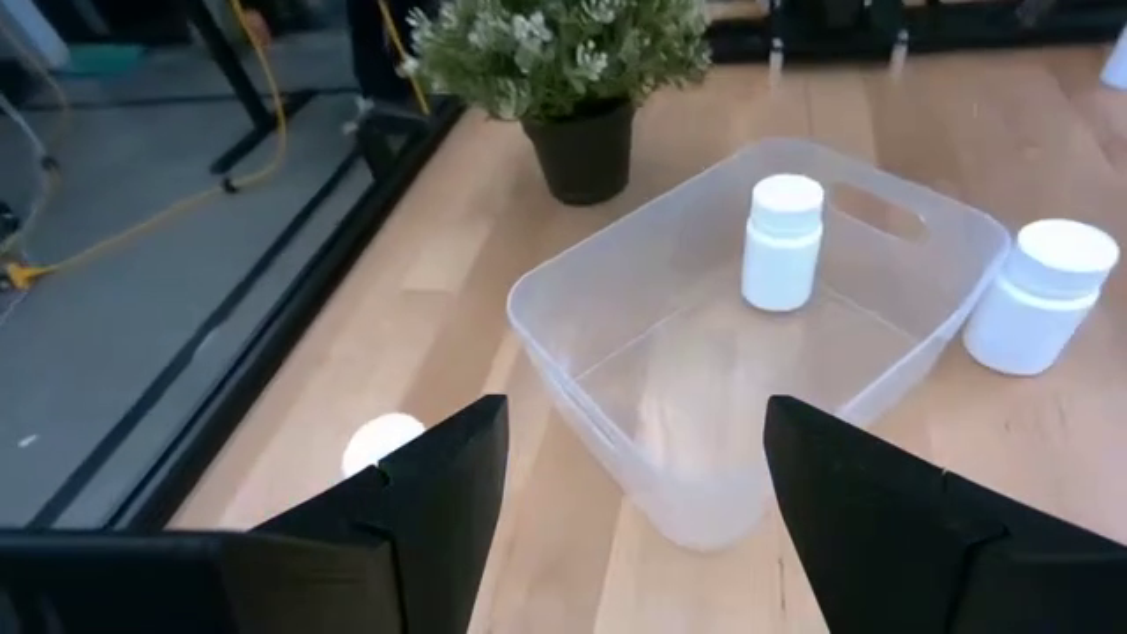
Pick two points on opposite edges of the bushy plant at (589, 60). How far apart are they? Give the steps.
Actual size: about 18.2 cm
Opposite edges: (407, 60), (708, 60)
Size in pixels = 708 - 407 = 301 px
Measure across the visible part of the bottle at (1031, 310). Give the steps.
Actual size: about 7.6 cm
Opposite edges: (997, 370), (1082, 224)
Size in pixels = sqrt((1082 - 997)^2 + (370 - 224)^2) = 169 px
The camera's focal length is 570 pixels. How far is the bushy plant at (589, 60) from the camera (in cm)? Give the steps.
Distance = focal length * actual size / size in pixels = 570 * 18.2 / 301 = 34.5 cm
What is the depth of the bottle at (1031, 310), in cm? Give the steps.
Distance = focal length * actual size / size in pixels = 570 * 7.6 / 169 = 25.6 cm
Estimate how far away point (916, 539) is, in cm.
6.4
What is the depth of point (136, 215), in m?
2.26
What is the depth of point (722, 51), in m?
0.56
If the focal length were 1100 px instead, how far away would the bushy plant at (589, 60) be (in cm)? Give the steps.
Distance = focal length * actual size / size in pixels = 1100 * 18.2 / 301 = 66.5 cm
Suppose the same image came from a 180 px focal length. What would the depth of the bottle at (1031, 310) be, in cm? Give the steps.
Distance = focal length * actual size / size in pixels = 180 * 7.6 / 169 = 8.1 cm
